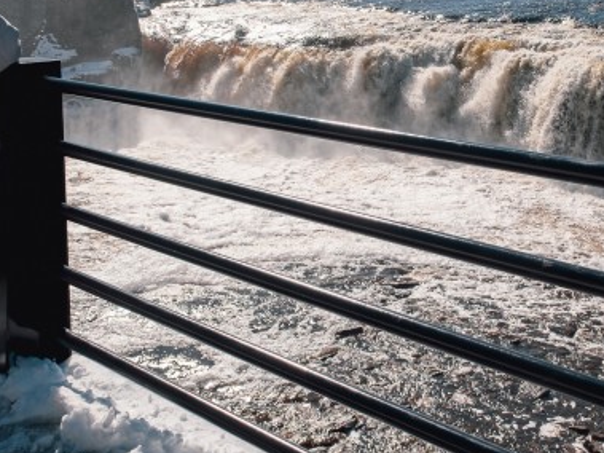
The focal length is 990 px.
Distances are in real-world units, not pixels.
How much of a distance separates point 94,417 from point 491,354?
1.69 meters

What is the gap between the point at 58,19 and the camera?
25.0 meters

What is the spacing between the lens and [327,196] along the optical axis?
42.0 feet

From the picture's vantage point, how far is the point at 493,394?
656 centimetres

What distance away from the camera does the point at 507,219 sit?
455 inches

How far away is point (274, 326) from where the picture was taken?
7.71 m

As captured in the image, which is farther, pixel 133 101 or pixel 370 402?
pixel 133 101

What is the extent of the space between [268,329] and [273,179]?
644cm

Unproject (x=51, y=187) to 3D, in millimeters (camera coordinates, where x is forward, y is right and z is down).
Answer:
(3688, -902, -144)

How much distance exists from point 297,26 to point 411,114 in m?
7.37

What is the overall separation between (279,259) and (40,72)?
5.99 metres

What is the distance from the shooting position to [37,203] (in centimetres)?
370

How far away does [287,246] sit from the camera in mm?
9887

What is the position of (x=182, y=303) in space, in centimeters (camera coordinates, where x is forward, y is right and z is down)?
(812, -95, 62)

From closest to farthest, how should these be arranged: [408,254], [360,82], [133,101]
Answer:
[133,101]
[408,254]
[360,82]

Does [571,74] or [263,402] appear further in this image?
[571,74]

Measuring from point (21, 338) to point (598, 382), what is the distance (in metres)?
2.45

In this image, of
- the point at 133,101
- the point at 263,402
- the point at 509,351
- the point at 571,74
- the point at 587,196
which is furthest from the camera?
the point at 571,74

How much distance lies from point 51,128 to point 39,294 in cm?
62

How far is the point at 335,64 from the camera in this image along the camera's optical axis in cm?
1947

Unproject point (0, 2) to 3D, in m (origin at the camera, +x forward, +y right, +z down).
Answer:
(29.08, -8.61, -6.45)

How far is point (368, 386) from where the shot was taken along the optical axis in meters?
6.61

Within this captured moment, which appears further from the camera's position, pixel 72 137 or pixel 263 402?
pixel 72 137
